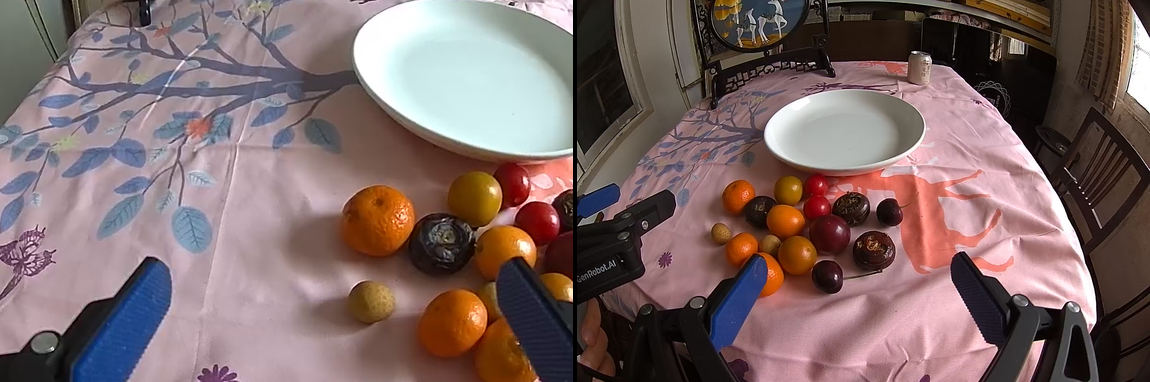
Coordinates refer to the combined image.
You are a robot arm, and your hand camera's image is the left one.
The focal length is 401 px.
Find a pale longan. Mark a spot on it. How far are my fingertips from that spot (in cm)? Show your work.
Where the fingertips would meet: pixel (330, 248), depth: about 13.1 cm
Pale longan: pixel (371, 301), depth: about 20.3 cm
Ahead = object depth - fingertip depth = 20.3 - 13.1 = 7.2 cm
Right of the fingertips: about 2.1 cm
Down from the fingertips: about 4.9 cm
Straight-line distance = sqrt(ahead^2 + right^2 + down^2) = sqrt(7.2^2 + 2.1^2 + 4.9^2) = 9.0 cm
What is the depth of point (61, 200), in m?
0.28
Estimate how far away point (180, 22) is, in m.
0.50
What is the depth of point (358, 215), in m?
0.23
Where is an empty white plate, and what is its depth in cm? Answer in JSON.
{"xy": [484, 78], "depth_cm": 36.1}
